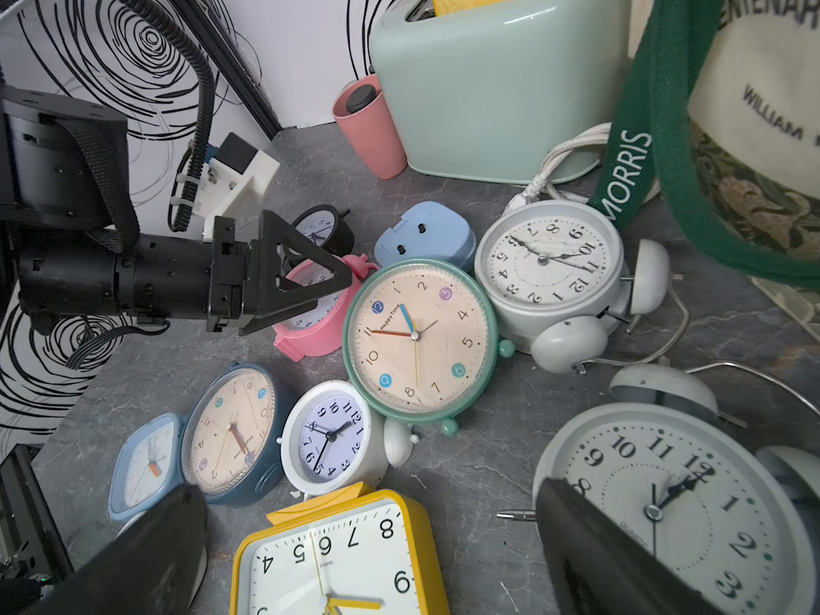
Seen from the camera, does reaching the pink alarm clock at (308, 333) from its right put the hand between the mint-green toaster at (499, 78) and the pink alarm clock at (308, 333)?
yes
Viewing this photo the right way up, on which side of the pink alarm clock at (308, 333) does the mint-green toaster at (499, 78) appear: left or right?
right
